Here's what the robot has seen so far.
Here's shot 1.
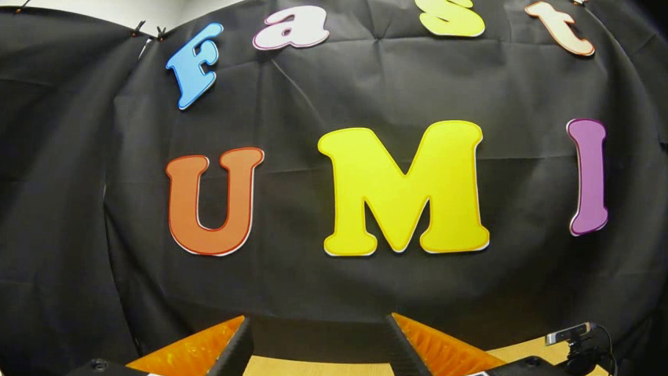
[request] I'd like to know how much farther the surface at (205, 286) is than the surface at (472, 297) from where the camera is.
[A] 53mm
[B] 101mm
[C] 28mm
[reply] B
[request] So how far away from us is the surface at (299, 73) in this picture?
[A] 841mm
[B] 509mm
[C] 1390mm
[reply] B
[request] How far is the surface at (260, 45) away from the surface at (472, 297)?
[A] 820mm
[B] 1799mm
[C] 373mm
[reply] A
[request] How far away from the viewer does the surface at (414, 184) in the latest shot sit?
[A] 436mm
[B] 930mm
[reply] A
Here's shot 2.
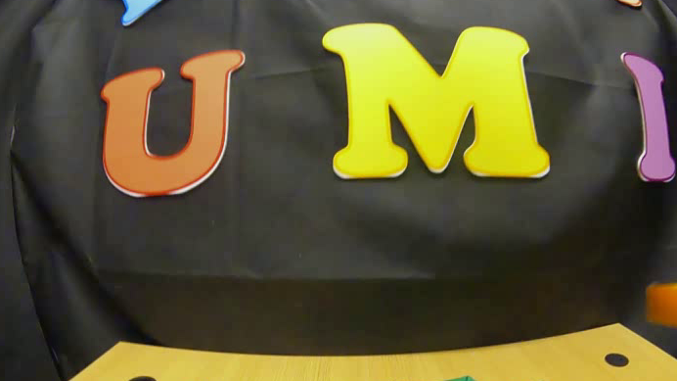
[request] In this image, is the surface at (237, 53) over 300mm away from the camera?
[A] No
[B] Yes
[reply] B
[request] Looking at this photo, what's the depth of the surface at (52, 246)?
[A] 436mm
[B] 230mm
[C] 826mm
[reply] A
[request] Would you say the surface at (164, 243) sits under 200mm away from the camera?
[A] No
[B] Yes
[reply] A
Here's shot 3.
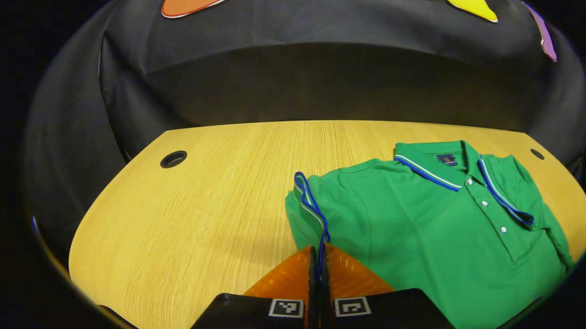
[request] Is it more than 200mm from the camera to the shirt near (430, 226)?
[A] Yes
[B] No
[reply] B
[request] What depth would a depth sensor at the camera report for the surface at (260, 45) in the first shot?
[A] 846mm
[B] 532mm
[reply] B
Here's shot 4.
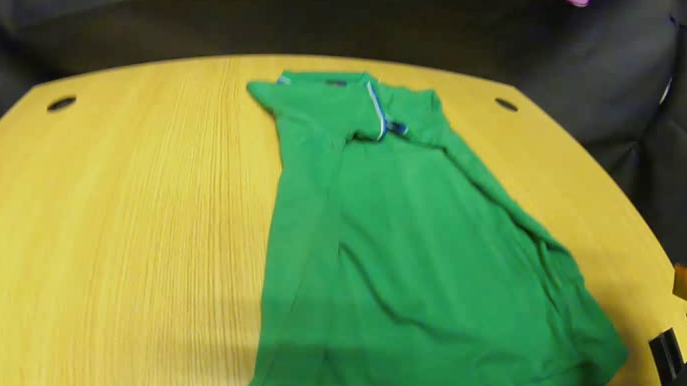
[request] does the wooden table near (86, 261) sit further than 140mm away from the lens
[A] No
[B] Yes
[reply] B
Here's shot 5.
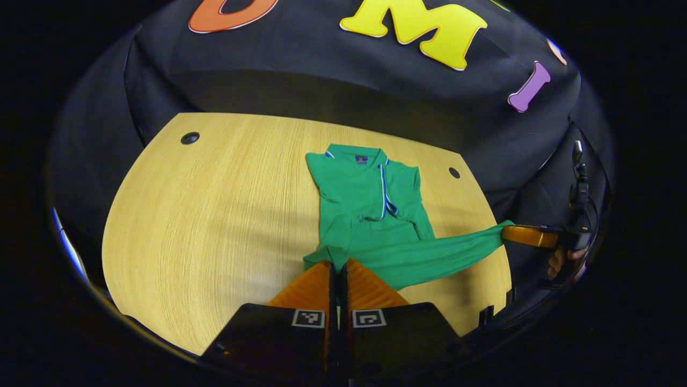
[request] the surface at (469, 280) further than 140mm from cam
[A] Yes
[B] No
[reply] A
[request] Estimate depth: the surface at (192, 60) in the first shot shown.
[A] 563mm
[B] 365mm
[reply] A
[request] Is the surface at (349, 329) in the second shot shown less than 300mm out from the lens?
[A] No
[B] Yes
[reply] A
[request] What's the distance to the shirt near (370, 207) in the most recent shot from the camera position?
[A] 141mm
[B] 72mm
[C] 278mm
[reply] C
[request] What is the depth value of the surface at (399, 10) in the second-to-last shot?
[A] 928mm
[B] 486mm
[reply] B
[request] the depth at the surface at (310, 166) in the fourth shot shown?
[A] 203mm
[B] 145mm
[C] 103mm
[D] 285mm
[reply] D
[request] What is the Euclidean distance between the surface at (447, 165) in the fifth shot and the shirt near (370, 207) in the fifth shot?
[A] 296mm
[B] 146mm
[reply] A
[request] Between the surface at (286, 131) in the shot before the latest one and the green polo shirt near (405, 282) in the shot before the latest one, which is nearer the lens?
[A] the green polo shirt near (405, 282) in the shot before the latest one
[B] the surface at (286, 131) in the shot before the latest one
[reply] A
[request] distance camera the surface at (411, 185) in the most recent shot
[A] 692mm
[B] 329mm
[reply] B
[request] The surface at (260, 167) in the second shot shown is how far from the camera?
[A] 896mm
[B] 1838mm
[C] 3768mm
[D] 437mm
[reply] D
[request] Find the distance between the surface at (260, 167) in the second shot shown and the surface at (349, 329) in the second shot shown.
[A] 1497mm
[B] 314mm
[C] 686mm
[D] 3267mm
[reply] B
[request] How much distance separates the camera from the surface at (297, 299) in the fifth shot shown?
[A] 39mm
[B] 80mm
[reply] B
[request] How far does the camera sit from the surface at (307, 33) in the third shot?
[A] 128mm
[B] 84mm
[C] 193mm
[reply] C
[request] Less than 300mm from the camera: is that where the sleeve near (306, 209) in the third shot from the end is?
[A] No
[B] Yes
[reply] B
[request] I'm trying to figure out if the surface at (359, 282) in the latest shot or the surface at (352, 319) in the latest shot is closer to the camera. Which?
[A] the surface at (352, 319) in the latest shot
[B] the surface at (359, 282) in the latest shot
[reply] A
